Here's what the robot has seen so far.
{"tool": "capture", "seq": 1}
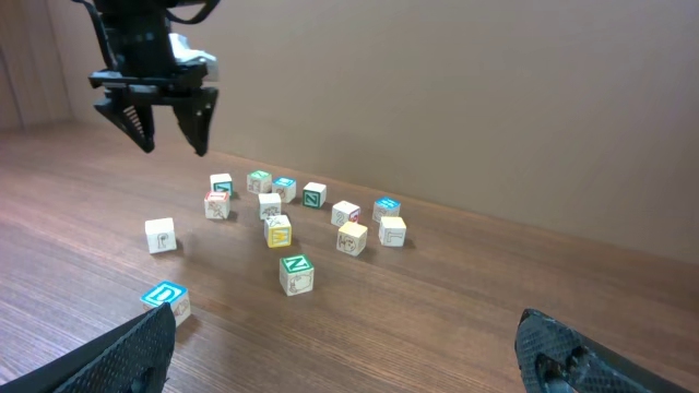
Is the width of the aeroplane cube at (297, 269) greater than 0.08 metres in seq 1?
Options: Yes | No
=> No
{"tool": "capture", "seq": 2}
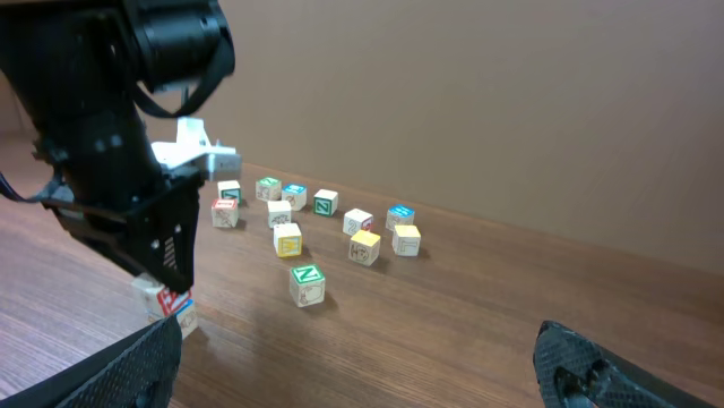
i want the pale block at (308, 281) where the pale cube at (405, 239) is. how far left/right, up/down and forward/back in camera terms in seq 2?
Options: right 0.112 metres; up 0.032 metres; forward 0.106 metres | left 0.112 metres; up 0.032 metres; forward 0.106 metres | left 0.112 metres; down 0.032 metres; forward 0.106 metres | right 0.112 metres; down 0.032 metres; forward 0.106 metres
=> right 0.112 metres; up 0.032 metres; forward 0.106 metres
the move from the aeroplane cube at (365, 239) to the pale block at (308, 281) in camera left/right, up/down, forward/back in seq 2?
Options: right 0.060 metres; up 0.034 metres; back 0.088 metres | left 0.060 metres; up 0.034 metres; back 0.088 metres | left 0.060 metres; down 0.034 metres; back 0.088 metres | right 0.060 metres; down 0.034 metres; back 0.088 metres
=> left 0.060 metres; down 0.034 metres; back 0.088 metres
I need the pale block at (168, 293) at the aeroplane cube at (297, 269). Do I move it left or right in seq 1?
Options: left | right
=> right
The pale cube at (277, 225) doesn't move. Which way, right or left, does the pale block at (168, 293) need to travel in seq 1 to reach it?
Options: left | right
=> right
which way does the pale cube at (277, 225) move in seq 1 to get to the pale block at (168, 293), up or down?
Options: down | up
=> down
